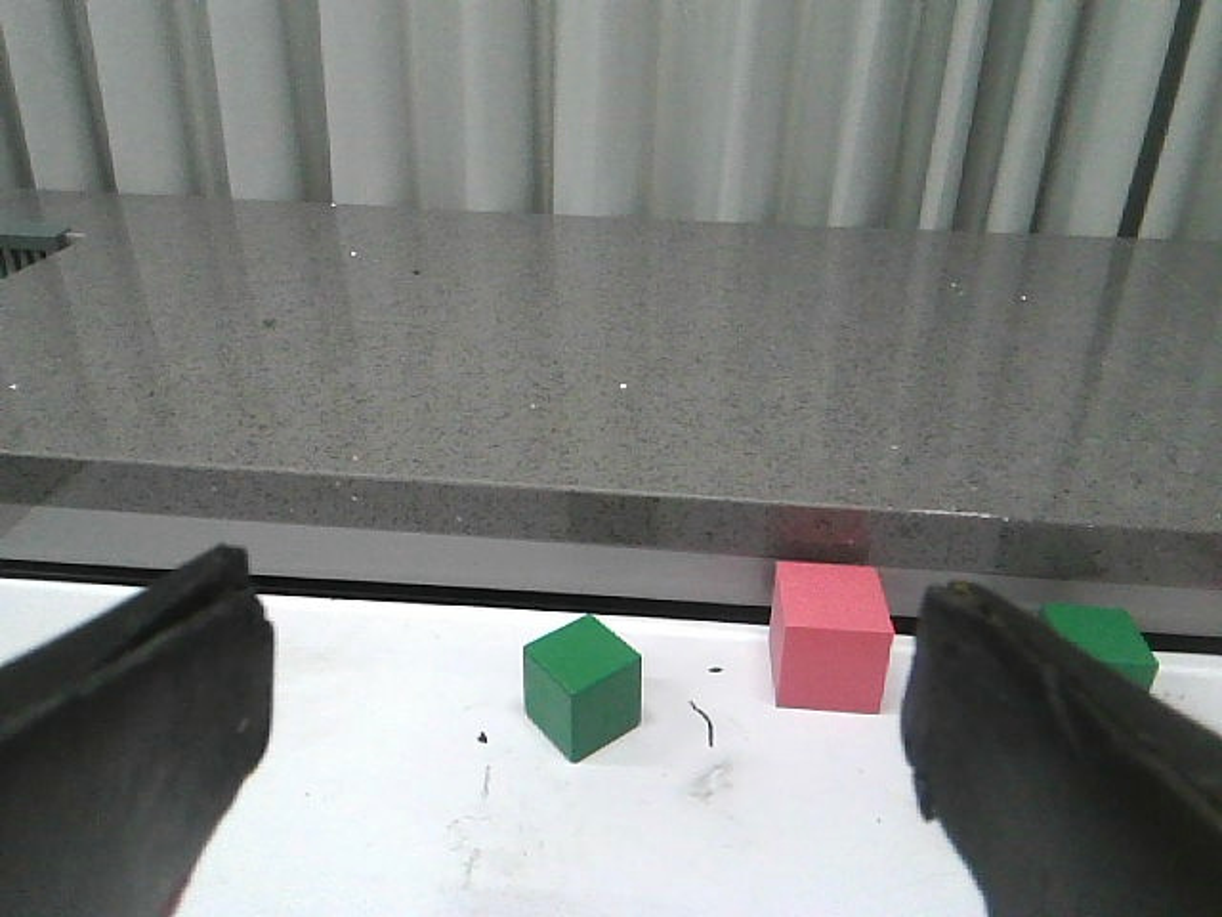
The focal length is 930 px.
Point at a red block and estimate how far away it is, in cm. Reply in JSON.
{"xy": [829, 631], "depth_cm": 51.9}
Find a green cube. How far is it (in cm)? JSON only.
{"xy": [579, 669], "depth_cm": 50.3}
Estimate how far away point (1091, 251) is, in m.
1.047
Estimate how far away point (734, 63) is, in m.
1.053
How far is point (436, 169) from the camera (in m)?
1.164
